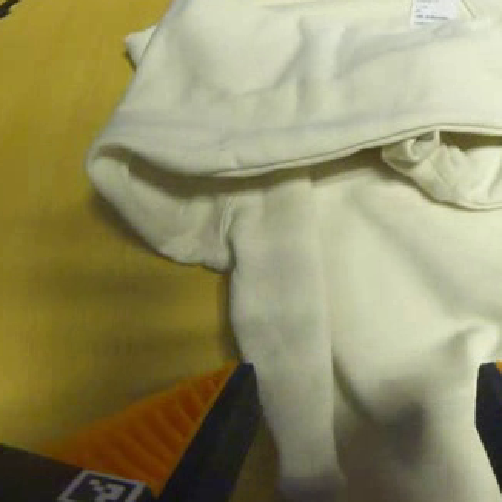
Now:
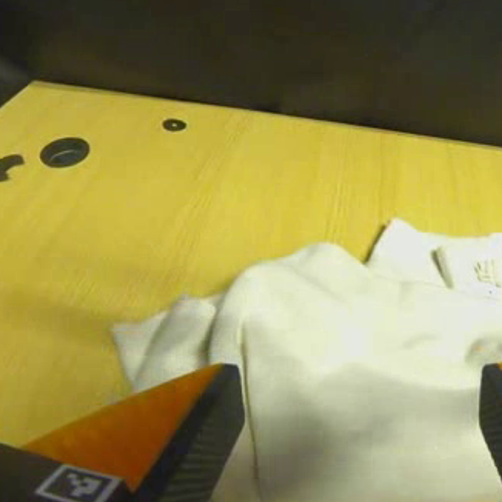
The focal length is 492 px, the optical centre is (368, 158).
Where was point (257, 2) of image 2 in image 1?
out of view
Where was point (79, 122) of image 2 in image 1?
out of view
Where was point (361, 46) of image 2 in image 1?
out of view
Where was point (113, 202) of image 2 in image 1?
[99, 2]
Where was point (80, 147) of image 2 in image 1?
out of view
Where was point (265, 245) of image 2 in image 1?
out of view
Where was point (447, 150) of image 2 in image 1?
out of view
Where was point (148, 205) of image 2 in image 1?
out of view
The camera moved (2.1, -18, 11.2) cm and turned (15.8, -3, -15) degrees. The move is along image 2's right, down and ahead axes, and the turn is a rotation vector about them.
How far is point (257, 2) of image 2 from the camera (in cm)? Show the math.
Match in image 1: out of view, so can't triangulate
Depth by eye ≈ 43.5 cm
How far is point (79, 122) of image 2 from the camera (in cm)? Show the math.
Match in image 1: out of view, so can't triangulate
Depth by eye ≈ 49.5 cm
